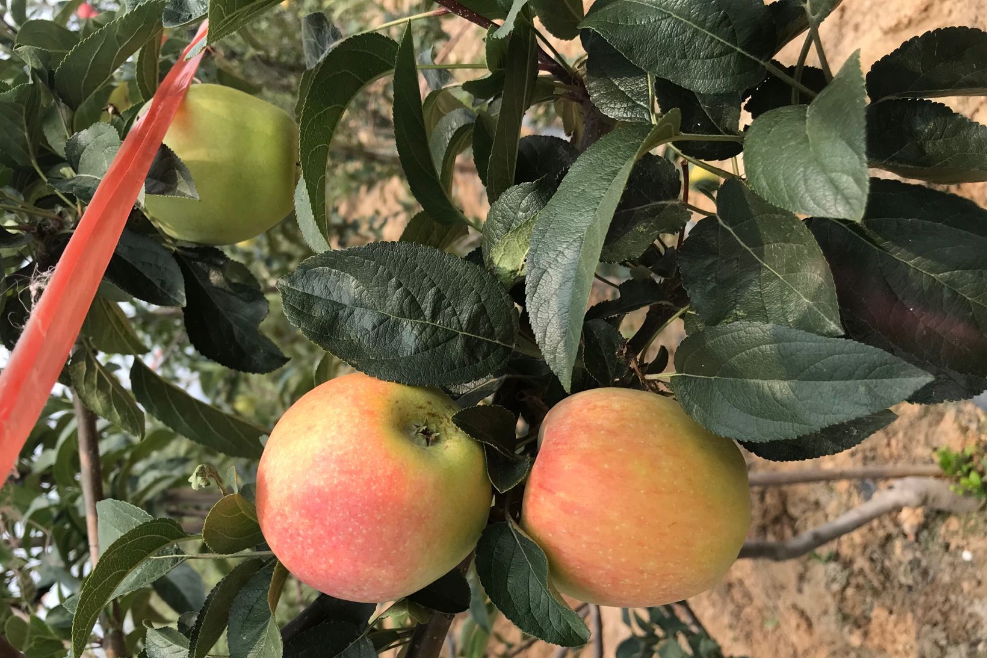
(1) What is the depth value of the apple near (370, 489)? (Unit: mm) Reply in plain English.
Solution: Maybe 340 millimeters.
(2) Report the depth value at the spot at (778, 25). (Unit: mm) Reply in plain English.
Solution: About 311 millimeters.
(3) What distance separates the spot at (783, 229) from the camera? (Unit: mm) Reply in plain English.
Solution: Approximately 307 millimeters.
